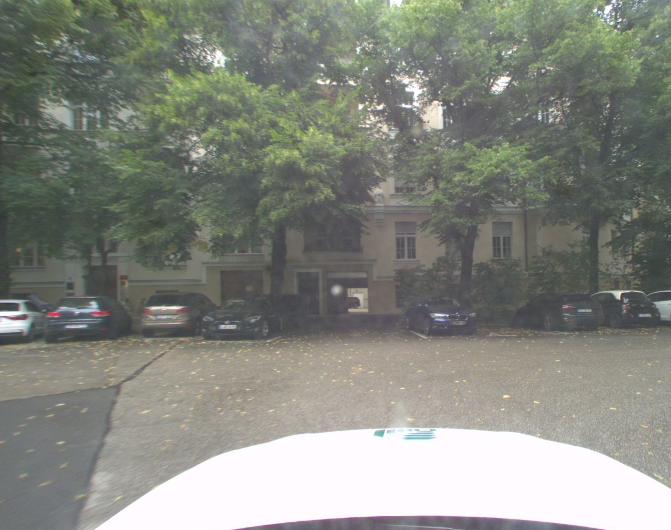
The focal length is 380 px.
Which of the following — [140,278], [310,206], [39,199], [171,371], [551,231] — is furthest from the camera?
[140,278]

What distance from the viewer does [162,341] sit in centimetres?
1272

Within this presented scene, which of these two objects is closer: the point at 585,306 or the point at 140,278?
the point at 585,306

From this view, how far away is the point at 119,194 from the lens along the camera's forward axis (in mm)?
14604

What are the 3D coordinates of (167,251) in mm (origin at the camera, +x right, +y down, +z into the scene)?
(-5372, -406, 13826)

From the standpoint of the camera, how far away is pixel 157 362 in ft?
28.8

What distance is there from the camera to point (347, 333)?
1419 cm

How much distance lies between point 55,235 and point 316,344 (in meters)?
10.9

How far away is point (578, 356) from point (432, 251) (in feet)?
53.1

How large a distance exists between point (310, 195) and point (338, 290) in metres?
21.9

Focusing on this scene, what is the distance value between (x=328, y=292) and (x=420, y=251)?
646 cm

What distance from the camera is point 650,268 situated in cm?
1645

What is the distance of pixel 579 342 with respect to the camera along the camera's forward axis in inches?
352

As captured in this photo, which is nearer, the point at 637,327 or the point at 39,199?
the point at 637,327

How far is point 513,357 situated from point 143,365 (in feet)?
25.1

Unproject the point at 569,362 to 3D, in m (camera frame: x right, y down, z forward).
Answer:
(4.48, 1.83, 6.59)

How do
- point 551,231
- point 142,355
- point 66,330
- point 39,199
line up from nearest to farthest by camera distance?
point 142,355, point 66,330, point 39,199, point 551,231

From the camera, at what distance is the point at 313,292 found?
2385cm

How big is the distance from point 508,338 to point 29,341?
15064 mm

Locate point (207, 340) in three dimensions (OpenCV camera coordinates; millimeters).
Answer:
(-3928, 2387, 12971)

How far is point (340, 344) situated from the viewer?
10.4 meters

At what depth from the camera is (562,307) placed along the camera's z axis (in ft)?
39.9

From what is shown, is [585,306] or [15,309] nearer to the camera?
[585,306]
